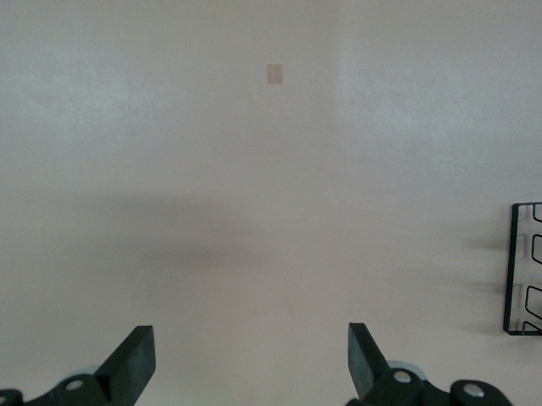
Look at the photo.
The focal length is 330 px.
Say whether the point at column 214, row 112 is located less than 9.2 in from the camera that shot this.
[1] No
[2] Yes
1
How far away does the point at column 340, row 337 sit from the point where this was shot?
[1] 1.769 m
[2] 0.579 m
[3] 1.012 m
2
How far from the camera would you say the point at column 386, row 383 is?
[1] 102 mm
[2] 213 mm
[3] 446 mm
1
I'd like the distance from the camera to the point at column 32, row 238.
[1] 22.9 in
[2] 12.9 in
1
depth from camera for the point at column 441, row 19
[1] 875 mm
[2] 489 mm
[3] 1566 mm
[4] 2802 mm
2
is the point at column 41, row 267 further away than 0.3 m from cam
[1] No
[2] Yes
2
